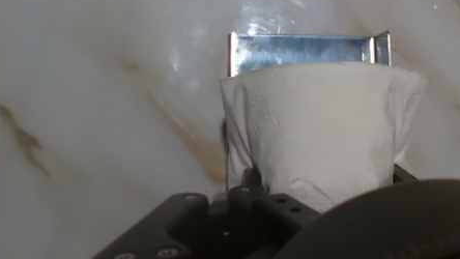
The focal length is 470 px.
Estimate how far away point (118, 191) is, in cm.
29.4
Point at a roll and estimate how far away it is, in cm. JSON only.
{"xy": [315, 133], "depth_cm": 17.1}
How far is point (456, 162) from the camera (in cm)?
29.9
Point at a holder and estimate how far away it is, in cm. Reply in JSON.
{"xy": [309, 51], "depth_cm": 30.0}
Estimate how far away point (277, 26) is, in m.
0.308
